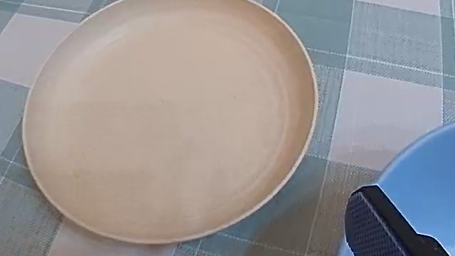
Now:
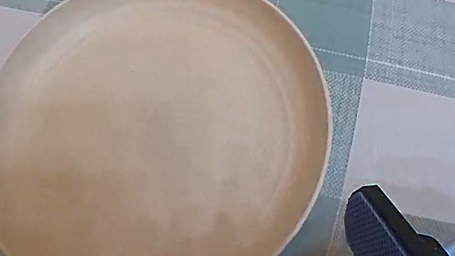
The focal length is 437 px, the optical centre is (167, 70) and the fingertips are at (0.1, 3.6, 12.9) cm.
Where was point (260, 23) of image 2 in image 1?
[262, 28]
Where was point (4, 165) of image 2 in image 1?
[46, 139]
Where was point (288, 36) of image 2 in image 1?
[285, 38]
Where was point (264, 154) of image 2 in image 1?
[262, 125]
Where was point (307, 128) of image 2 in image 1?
[298, 106]
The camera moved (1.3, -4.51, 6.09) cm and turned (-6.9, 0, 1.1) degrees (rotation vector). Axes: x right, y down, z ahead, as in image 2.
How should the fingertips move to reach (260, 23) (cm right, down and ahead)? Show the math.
Same point in image 1: (262, 28)
Lens distortion: small
Corrected for the turn = (262, 28) rotated by (6.9, 0, -1.1) degrees = (262, -28)
Disparity in y = -28 - 23 = -51 px
Pixels from centre = -28 - 70 = -98 px
Depth = (focal length * move down - pixels from centre * move ahead) / disparity = (437 * (-4.51) - (-98) * 6.09) / (-51) = (-1970.87 - (-596.82)) / (-51) = -1374.05 / (-51) = 26.9 cm
Right of the camera = (x - centre x) * depth / focal length = (260 - 167) * 26.9 / 437 = 5.7 cm
Down from the camera = (y - centre y) * depth / focal length = (23 - 70) * 26.9 / 437 = -2.9 cm
Offset = (right, down, depth) - fingertips = (5.7, -2.9, 26.9) - (0.1, 3.6, 12.9) = (5.6, -6.5, 14.0) cm
Would closing now pinch that exact spot? no
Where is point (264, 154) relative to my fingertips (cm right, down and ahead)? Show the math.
Same point in image 1: (262, 125)
Lens distortion: small
Corrected for the turn = (262, 125) rotated by (6.9, 0, -1.1) degrees = (262, 70)
Disparity in y = 70 - 154 = -84 px
Pixels from centre = 70 - 70 = 0 px
Depth = (focal length * move down - pixels from centre * move ahead) / disparity = (437 * (-4.51) - 0 * 6.09) / (-84) = (-1970.87 - 0) / (-84) = -1970.87 / (-84) = 23.5 cm
Right of the camera ~ 5.4 cm
Down from the camera ~ 4.7 cm
Offset = (right, down, depth) - fingertips = (5.4, 4.7, 23.5) - (0.1, 3.6, 12.9) = (5.3, 1.1, 10.6) cm
Would closing now pinch that exact spot? no
